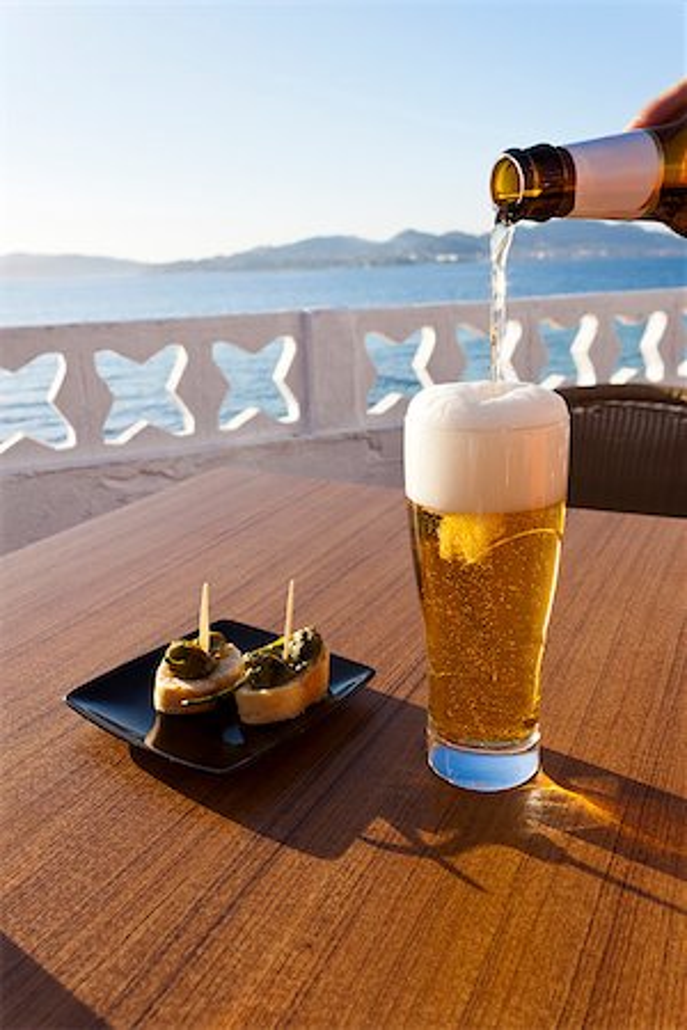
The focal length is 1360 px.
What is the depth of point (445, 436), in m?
0.493
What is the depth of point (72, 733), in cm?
55.0
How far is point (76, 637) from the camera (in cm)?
64.2
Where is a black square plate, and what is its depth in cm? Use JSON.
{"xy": [207, 729], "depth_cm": 53.9}
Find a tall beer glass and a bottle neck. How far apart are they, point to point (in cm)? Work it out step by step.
Tall beer glass: at (486, 566), depth ≈ 49.6 cm
Bottle neck: at (580, 179), depth ≈ 58.2 cm
Offset in the image plane ≈ 17.0 cm
Depth offset = 58.2 - 49.6 = 8.6 cm
Distance = √(offset in the image plane² + depth offset²) = √(17.0² + 8.6²) = 19.1 cm
